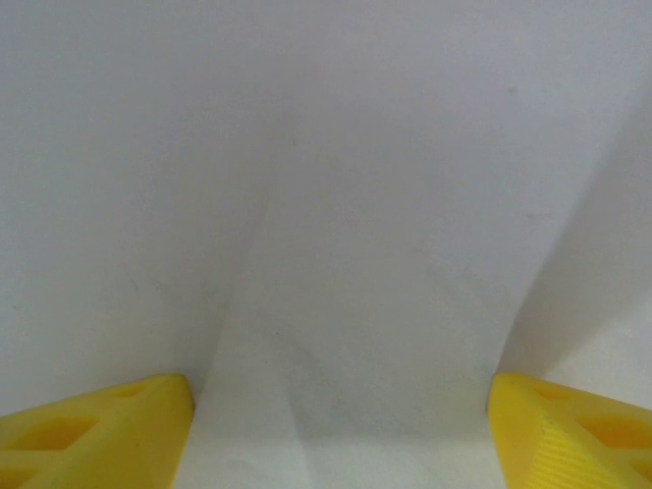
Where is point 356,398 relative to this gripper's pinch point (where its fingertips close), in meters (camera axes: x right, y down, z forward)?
(0.005, 0.001, 0.001)

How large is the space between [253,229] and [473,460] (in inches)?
3.04

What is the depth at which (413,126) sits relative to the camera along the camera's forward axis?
8.4 cm

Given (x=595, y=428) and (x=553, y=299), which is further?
(x=553, y=299)

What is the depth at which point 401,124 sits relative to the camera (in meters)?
0.084

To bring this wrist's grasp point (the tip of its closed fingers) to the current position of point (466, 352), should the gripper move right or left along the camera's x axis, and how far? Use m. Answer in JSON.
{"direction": "right", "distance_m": 0.030}

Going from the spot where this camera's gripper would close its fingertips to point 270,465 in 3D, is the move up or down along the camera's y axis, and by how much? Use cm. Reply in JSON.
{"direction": "down", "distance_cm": 1.9}

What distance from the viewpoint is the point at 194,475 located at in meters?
0.097

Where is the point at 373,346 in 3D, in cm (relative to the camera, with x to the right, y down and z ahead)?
(1.0, 2.3, 9.2)

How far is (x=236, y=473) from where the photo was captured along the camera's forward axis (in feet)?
0.319

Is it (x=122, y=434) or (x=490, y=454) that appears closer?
(x=122, y=434)

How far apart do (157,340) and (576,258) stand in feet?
0.317

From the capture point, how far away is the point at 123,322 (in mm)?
91

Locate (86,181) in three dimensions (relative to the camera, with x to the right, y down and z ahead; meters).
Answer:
(-0.053, -0.014, 0.085)

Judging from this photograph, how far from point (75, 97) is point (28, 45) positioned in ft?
0.043

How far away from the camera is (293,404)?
0.309 feet

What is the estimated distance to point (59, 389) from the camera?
0.306 ft

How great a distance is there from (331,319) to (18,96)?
81mm

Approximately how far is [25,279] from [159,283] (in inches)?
1.18

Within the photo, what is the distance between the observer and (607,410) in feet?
0.230

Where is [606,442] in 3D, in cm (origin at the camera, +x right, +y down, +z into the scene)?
(4.9, 3.5, 7.0)

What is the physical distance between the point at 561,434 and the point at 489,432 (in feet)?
0.117

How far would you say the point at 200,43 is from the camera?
0.081 m

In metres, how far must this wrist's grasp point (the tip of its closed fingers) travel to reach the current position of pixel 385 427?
0.015
